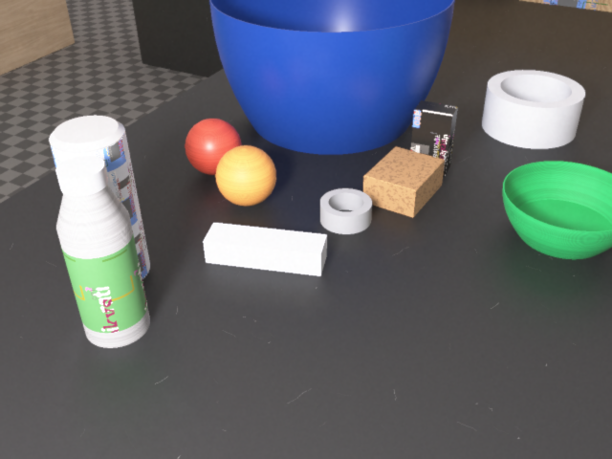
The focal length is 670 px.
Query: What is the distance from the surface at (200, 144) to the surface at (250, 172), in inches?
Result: 3.1
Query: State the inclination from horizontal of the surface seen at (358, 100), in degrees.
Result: 77
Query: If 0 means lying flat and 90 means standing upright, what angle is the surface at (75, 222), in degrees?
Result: 68
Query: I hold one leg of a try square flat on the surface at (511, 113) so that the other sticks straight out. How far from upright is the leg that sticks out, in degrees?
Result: 90
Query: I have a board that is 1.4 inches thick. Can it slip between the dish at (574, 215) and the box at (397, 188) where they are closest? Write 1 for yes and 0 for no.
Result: 1
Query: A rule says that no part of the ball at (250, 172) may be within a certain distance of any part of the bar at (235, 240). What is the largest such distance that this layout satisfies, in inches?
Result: 1.7
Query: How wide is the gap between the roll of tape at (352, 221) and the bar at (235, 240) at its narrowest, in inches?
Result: 1.4
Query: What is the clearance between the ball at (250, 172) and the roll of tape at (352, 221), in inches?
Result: 1.8
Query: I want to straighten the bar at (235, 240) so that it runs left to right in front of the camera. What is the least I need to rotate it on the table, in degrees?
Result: 12
